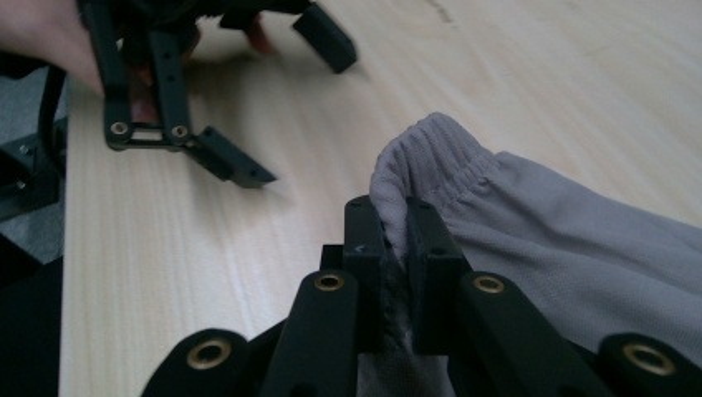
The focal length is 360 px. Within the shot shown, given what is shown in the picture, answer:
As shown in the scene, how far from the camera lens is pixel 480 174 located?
0.538 ft

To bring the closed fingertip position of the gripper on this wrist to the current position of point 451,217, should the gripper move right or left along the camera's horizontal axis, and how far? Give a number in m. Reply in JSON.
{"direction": "right", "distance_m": 0.037}

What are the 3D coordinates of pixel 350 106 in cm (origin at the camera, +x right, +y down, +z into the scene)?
(0.0, -5.6, 21.8)

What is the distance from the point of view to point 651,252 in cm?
12.7

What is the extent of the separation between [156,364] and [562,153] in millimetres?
220

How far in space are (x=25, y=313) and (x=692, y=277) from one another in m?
0.375

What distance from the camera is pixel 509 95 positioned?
0.691ft

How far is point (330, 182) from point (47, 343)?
0.227 metres

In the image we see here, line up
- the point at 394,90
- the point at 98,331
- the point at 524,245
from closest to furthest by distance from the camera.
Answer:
the point at 524,245, the point at 98,331, the point at 394,90

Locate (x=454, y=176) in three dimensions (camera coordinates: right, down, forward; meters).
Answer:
(0.048, -0.010, 0.165)

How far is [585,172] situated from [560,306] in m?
0.090

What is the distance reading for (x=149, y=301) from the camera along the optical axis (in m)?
0.169

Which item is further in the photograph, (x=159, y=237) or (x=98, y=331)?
(x=159, y=237)

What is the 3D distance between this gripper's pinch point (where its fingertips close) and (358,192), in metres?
0.076

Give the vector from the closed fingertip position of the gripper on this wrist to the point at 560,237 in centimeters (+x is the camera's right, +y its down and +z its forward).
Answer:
(7.2, 0.8, 2.5)

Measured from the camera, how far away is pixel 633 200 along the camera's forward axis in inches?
6.73

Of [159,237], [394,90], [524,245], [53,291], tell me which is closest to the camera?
[524,245]

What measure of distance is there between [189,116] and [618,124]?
21.9 centimetres

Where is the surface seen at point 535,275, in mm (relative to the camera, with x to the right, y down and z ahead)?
(69, 29, 134)

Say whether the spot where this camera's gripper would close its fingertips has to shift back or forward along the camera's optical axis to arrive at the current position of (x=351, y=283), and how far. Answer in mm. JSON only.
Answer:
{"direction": "back", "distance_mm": 43}

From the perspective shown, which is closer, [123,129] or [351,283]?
[351,283]

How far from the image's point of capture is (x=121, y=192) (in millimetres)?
203

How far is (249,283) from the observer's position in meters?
0.169

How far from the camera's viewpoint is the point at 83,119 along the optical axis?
23.6cm

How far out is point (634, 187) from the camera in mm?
174

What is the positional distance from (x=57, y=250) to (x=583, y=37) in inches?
52.77
